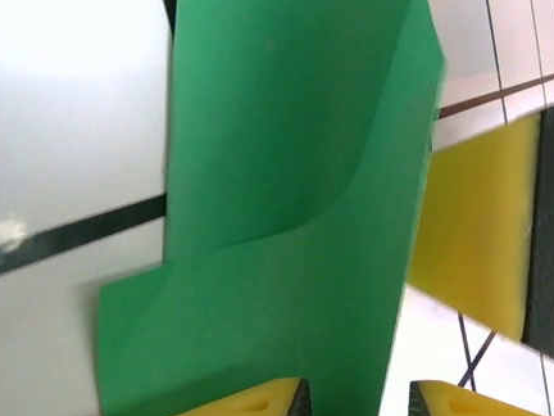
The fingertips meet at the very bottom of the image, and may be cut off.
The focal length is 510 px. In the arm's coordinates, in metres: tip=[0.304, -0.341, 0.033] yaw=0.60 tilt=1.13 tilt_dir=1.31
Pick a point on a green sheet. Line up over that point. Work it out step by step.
Green sheet: at (234, 316)
Going straight down, the gripper lands at: (339, 399)
Error right in the image ≈ -0.012 m
Error up in the image ≈ 0.016 m
Image right, in the arm's axes = (cos(yaw), sin(yaw)) = (cos(0.60), sin(0.60)) = (0.825, 0.565)
Image up, in the arm's axes = (-sin(yaw), cos(yaw)) = (-0.565, 0.825)
Move = error right × image right + error up × image up = -0.012 × (0.825, 0.565) + 0.016 × (-0.565, 0.825) = (-0.019, 0.006) m
Goal = tip + move = (0.304, -0.341) + (-0.019, 0.006) = (0.285, -0.335) m
Distance to move = √((-0.019)² + 0.006²) = 0.01992 m
Lined up to begin with (within 0.02 m)? 0.01992 < 0.02, so yes
